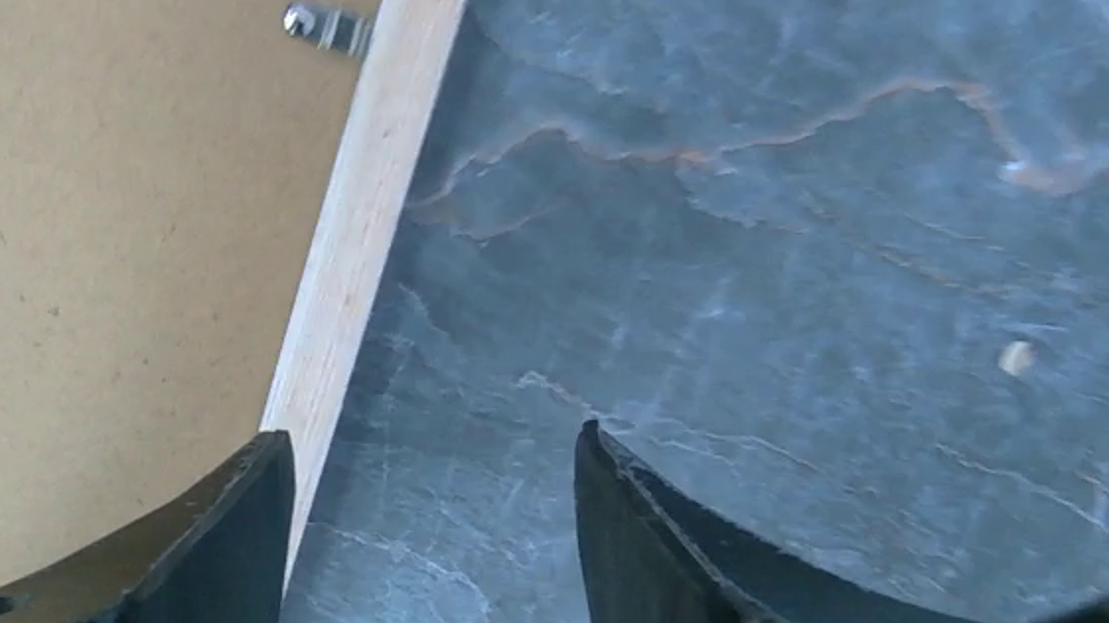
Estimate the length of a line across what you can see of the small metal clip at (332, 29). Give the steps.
Real size ≈ 1.9 cm
Edges: (283, 15), (368, 39)
Size in pixels = √((368 - 283)² + (39 - 15)²) = 88 px
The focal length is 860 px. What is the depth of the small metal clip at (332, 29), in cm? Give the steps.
Distance from the camera = focal length × real size / size in pixels = 860 × 1.9 / 88 = 18.6 cm
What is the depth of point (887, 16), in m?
0.21
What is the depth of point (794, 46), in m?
0.21
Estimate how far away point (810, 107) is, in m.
0.21
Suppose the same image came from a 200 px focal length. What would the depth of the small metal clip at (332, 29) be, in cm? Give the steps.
Distance from the camera = focal length × real size / size in pixels = 200 × 1.9 / 88 = 4.3 cm
